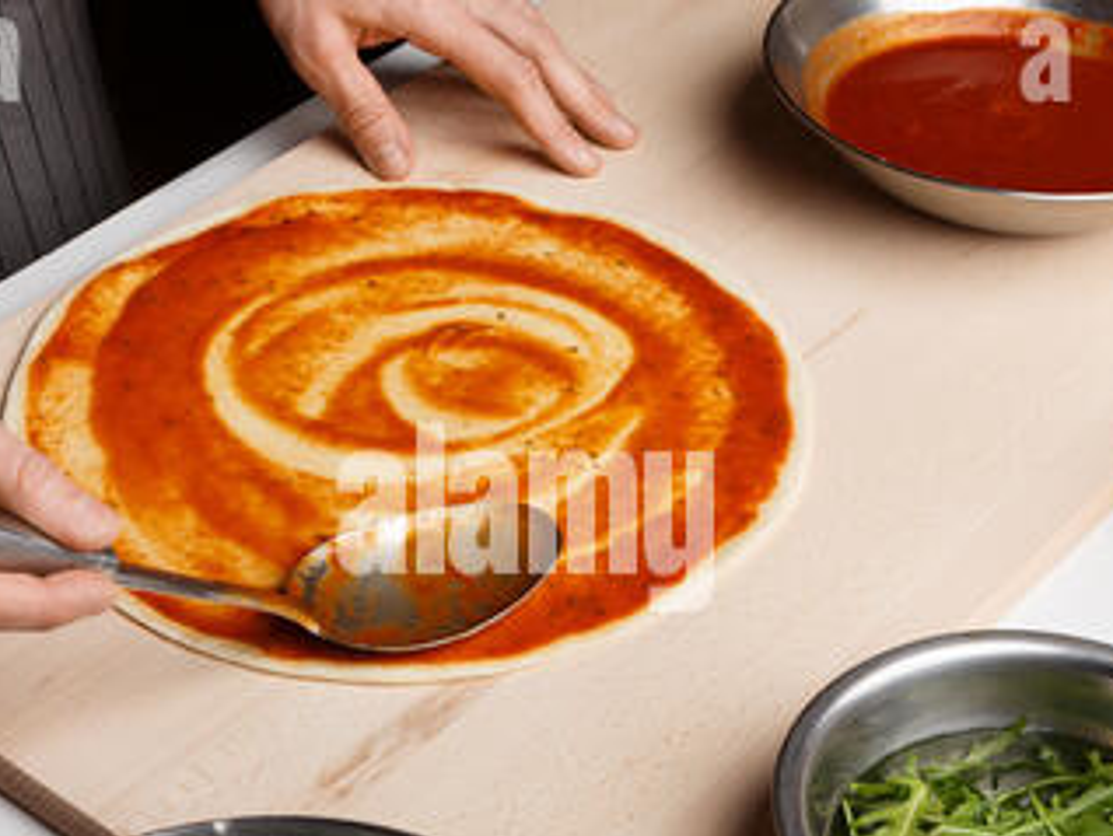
Q1. How long is the pizza dough @ x=414, y=407 physically? Tell me briefly.
A1. 311 mm.

Q2. What's the overall length of the raw pizza base @ x=449, y=669? Tell me briefly.
A2. 293 mm, roughly.

Q3. how far apart the pizza dough @ x=414, y=407 and the raw pizza base @ x=449, y=669
Tell me briefly.
A3. About 148 mm apart.

Q4. If I'm looking through this camera, how far away is the raw pizza base @ x=449, y=669? Tell me briefly.
A4. Maybe 988 mm.

